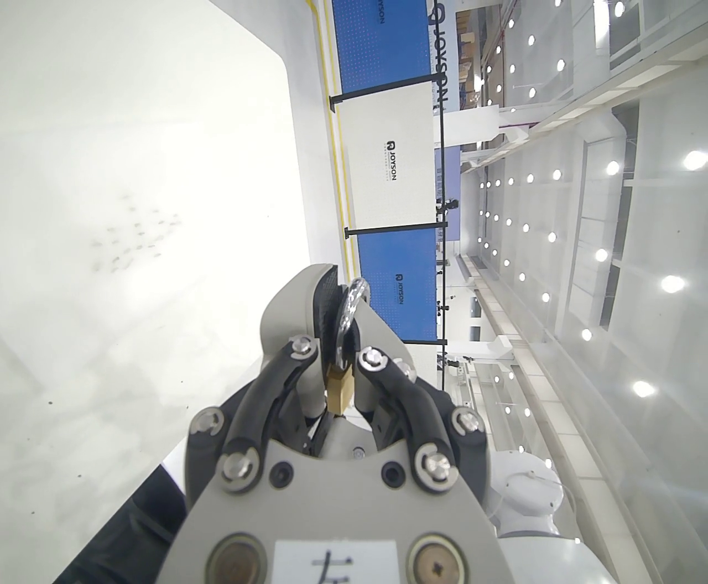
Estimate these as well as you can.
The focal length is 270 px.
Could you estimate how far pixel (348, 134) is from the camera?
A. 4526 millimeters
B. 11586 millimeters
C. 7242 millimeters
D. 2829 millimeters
D

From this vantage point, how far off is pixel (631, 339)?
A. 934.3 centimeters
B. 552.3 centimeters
B

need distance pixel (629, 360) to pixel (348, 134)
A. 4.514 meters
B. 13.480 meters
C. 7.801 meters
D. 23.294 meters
C

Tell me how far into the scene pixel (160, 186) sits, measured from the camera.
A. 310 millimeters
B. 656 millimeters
A

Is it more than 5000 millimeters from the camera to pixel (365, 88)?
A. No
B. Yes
A

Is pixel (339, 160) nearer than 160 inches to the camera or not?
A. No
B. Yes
B

